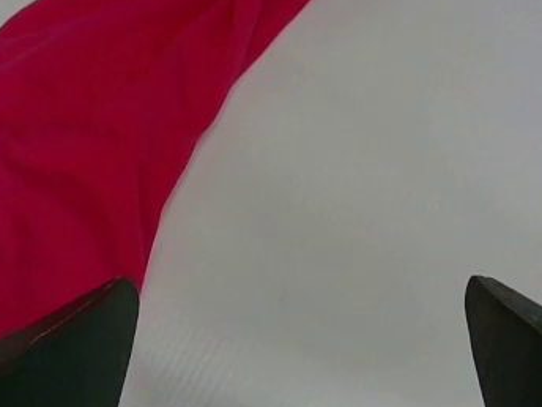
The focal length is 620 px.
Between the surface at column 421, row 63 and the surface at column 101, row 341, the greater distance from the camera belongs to the surface at column 421, row 63.
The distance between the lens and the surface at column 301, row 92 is 35.4 centimetres.
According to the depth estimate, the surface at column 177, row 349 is 29.1 centimetres from the camera.
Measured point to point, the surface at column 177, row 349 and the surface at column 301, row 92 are 15.9 centimetres apart.
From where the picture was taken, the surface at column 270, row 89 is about 35.2 centimetres away.
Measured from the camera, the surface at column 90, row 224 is 28.7 centimetres away.
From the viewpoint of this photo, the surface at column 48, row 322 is 11.6 centimetres away.
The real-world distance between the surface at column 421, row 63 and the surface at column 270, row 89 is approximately 9.8 centimetres.
